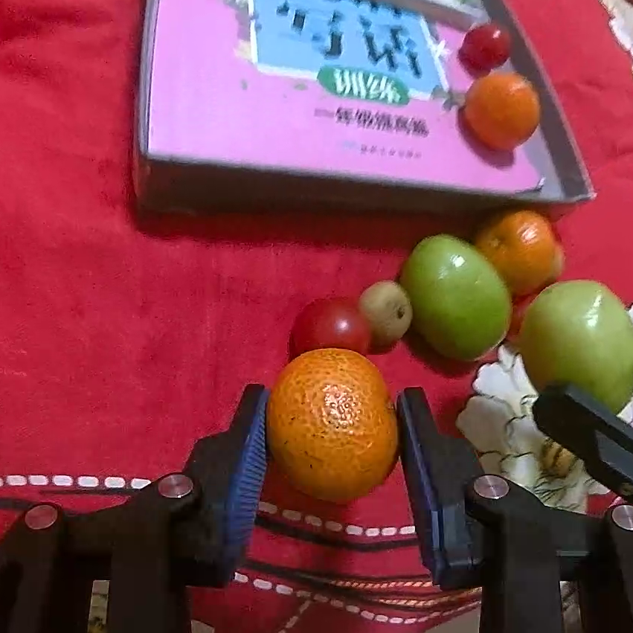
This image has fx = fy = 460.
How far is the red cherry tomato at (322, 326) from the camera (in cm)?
16.3
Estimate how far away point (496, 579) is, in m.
0.057
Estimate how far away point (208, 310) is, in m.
0.155
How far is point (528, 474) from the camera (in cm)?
19.5
